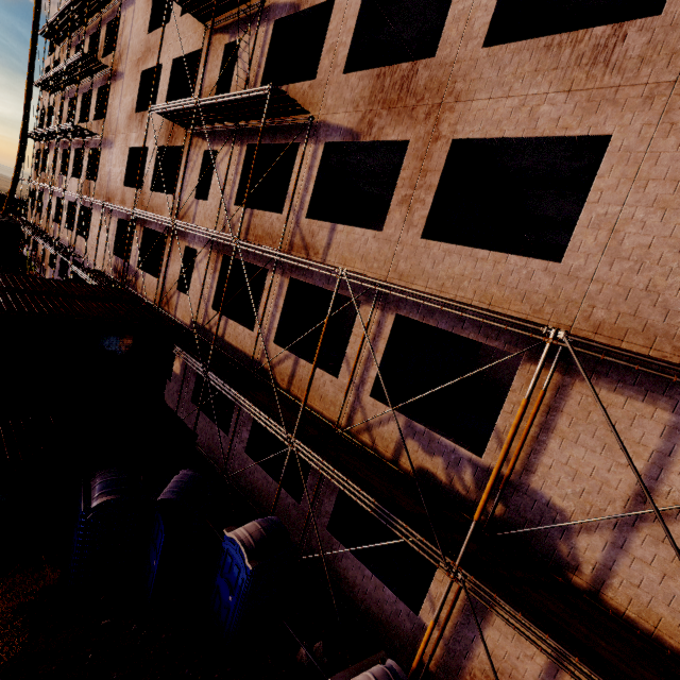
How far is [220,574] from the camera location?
7.53m

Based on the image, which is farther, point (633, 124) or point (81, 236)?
point (81, 236)

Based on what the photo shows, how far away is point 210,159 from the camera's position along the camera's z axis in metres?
15.7

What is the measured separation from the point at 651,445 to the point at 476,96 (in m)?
7.32

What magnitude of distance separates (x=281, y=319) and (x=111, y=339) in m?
4.84

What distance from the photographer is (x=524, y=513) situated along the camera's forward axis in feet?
20.8

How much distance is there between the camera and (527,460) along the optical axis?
6344mm

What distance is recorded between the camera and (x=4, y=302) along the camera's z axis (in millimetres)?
8547

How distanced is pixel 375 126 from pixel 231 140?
688 centimetres

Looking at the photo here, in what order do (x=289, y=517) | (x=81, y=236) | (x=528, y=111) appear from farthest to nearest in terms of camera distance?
(x=81, y=236) > (x=289, y=517) > (x=528, y=111)

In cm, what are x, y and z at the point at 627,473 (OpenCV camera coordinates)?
(461, 214, 545)

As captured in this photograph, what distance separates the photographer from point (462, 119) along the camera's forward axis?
734cm

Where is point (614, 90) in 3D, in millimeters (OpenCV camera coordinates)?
(4626, -4196, 5727)

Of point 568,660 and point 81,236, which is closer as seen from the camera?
point 568,660

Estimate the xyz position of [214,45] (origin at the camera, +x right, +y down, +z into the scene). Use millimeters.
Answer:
(-5176, -12120, 13977)

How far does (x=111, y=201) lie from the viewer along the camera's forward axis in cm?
2106

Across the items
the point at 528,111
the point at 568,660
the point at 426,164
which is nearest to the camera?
the point at 568,660

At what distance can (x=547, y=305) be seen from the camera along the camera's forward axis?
20.4 ft

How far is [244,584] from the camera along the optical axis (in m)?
6.93

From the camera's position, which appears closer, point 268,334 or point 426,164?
point 426,164

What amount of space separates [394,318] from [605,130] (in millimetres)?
5039

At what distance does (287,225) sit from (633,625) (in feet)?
38.0

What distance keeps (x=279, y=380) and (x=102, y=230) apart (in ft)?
63.4
